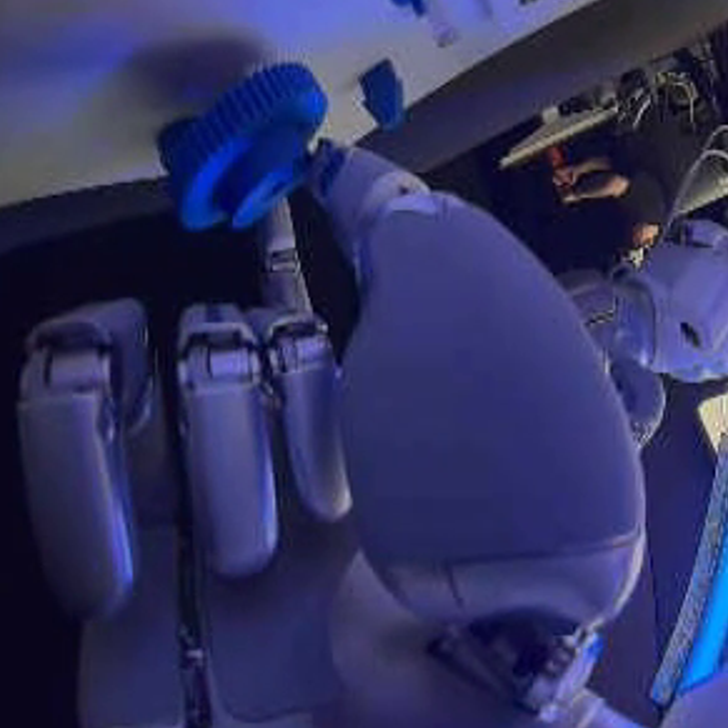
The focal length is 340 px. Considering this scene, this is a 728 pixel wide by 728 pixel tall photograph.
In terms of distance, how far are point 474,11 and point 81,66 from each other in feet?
0.508

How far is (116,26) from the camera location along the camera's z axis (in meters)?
0.052

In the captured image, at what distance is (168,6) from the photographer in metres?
0.056

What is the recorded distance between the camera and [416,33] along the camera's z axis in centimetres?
11.8

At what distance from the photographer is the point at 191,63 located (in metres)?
0.081

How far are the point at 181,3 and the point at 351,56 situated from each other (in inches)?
3.22

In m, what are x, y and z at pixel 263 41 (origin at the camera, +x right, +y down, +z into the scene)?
(-0.034, -0.085, 0.087)

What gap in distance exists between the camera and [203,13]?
64 mm

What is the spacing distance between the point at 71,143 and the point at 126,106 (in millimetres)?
25

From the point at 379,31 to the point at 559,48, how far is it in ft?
0.629

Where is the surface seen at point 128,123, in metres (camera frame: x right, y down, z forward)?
(-0.086, -0.065, 0.090)

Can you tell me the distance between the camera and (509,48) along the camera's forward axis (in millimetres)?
165

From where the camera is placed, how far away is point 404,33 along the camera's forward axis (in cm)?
11.5

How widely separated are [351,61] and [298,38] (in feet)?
0.123

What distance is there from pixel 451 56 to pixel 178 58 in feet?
0.481

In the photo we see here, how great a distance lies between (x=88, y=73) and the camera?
5.9 cm

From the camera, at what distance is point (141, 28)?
0.057 meters

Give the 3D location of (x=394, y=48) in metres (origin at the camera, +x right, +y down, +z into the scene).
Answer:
(0.014, -0.114, 0.125)
